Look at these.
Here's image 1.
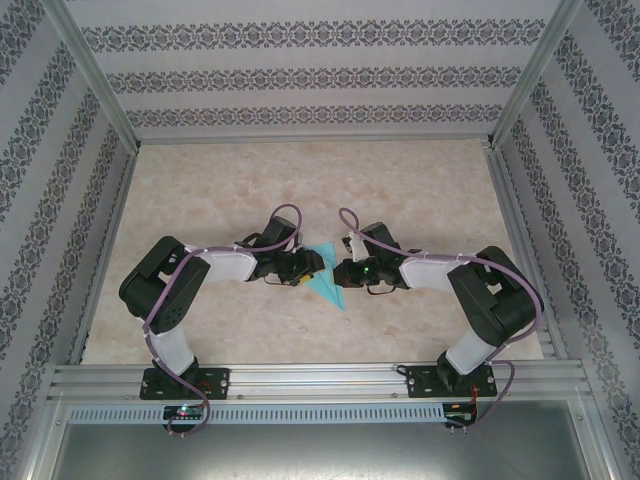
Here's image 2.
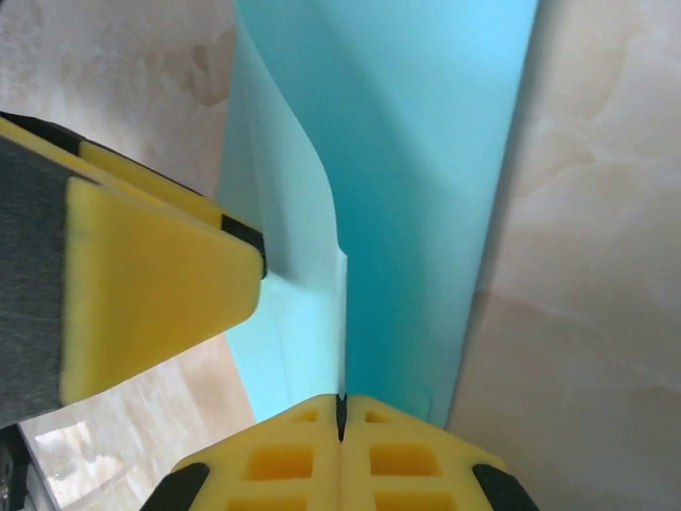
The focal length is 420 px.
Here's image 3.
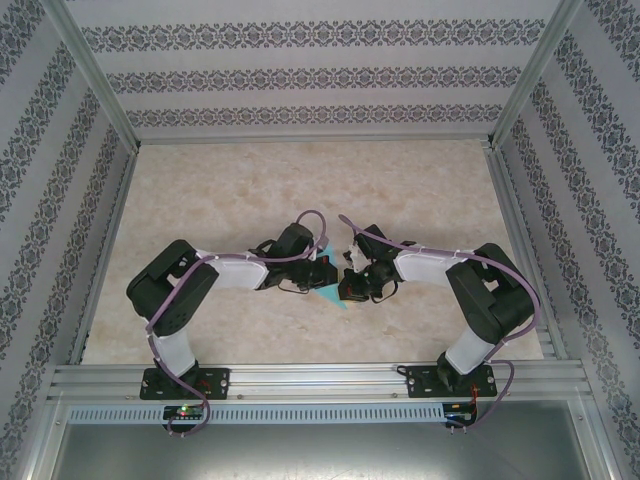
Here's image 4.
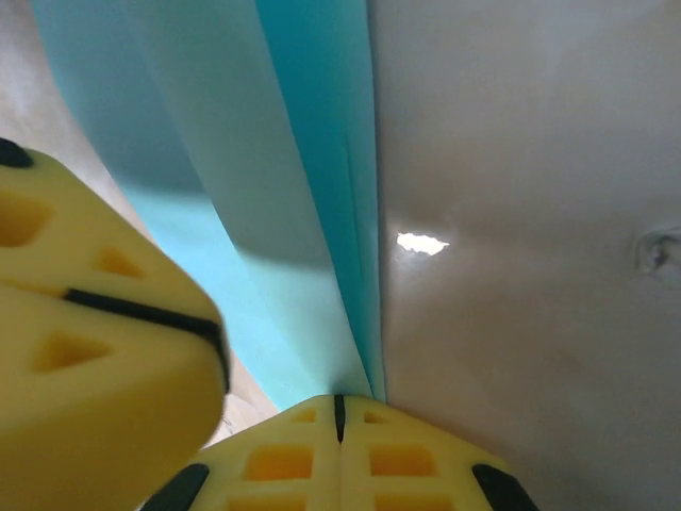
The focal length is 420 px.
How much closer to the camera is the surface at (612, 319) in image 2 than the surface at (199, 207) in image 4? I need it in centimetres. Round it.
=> 2 cm
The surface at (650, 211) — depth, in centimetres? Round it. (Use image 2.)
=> 7 cm
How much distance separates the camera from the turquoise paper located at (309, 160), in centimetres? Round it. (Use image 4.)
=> 7 cm
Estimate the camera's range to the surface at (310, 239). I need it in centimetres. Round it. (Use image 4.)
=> 8 cm
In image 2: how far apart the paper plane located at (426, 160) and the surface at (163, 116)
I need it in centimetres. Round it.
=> 12 cm
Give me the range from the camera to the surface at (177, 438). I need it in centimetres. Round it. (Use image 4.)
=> 5 cm
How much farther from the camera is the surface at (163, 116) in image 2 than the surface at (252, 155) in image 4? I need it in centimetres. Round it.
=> 9 cm
